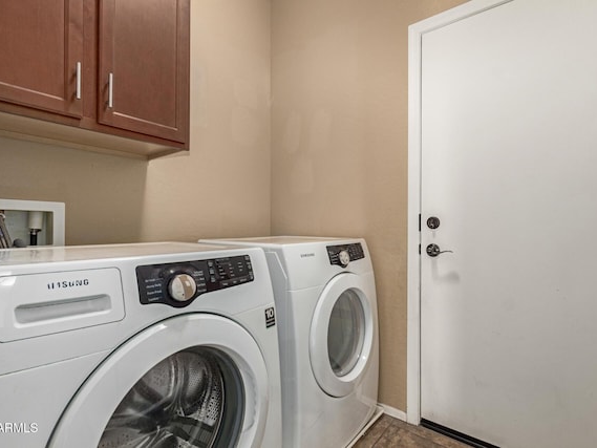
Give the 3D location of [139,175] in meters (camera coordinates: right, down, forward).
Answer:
(-0.76, -0.23, 1.56)

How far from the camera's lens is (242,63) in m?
2.07

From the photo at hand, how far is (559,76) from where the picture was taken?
4.19 ft

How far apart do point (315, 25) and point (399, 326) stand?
186 cm

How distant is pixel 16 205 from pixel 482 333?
6.42ft

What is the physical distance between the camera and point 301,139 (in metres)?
2.09

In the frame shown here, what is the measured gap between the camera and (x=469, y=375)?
149cm

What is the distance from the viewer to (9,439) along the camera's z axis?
0.54m

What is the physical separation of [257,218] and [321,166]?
56 cm

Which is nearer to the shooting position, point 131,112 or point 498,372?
point 131,112

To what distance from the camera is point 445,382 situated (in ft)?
5.11

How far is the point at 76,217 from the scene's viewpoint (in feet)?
4.43

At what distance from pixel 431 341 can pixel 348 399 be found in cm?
50

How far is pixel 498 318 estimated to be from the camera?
142 centimetres

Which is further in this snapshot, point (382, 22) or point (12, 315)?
point (382, 22)

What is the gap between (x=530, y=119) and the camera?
4.39 ft

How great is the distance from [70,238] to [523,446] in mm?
2074

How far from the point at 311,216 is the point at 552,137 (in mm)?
1230

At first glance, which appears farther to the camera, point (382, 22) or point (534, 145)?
point (382, 22)

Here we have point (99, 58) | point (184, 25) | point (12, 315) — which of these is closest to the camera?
point (12, 315)

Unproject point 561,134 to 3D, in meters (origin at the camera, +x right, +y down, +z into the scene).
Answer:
(1.03, -0.35, 1.27)

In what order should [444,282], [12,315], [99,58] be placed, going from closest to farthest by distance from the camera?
[12,315], [99,58], [444,282]

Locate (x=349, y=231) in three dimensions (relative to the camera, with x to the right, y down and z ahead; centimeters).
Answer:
(30, 4, 187)
